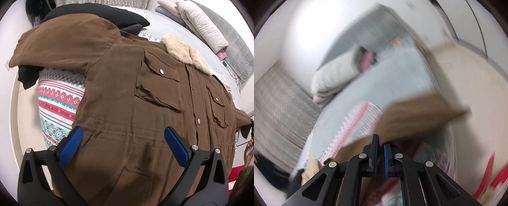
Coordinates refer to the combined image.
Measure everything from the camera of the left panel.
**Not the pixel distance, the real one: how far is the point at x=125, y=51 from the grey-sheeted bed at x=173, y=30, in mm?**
792 millimetres.

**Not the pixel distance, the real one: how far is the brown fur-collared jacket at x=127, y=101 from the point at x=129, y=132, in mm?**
49 millimetres.

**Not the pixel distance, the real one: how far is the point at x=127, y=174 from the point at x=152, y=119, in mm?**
92 millimetres.

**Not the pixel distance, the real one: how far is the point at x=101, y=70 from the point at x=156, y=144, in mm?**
144 millimetres.

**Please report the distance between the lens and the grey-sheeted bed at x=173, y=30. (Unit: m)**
0.618 metres.

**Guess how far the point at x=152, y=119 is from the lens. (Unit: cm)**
14.9 centimetres.

